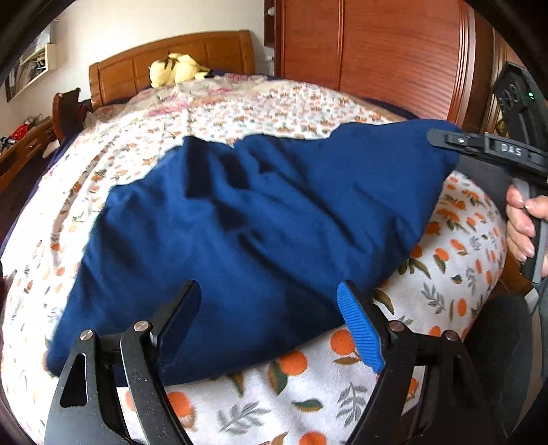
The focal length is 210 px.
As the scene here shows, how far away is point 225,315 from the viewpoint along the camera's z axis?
0.139m

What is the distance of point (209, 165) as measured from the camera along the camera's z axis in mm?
286

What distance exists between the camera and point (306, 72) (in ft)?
3.535

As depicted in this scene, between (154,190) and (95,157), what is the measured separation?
40.7 cm

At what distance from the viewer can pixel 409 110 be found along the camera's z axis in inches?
23.59

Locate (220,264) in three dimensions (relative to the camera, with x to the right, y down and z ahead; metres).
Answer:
(-0.040, 0.028, 0.176)

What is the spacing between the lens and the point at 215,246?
192 mm

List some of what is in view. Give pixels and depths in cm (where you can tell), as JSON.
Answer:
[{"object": "yellow plush toy", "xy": [175, 68], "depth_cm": 107.6}, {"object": "bed", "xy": [445, 308]}, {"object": "wooden wardrobe", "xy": [377, 51]}, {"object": "navy garment", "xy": [247, 233], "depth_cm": 19.9}, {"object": "wooden headboard", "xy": [137, 68]}]

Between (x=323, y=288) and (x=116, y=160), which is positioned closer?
(x=323, y=288)

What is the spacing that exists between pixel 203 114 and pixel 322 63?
836 millimetres

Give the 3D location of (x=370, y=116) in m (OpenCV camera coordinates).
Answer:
(0.337, -0.377, 0.559)

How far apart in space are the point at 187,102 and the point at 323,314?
1.073m

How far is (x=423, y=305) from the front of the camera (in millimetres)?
151

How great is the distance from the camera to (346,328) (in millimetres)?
152

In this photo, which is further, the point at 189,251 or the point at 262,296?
the point at 189,251

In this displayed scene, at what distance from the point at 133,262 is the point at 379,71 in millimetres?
1069

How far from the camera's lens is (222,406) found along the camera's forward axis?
0.359ft

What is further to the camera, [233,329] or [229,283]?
[229,283]
